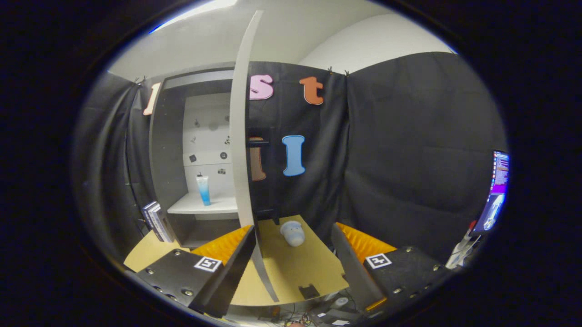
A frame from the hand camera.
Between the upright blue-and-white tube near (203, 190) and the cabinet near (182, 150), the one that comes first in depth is the upright blue-and-white tube.
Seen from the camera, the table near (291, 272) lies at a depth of 49.0 cm.
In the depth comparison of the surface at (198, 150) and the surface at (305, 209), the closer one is the surface at (198, 150).
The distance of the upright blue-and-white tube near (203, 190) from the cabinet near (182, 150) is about 35.0 cm.
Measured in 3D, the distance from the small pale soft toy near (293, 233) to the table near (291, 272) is 26.4 cm.
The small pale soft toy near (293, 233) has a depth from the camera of 72.5 cm.
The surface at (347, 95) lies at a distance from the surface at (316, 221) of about 127.4 cm.
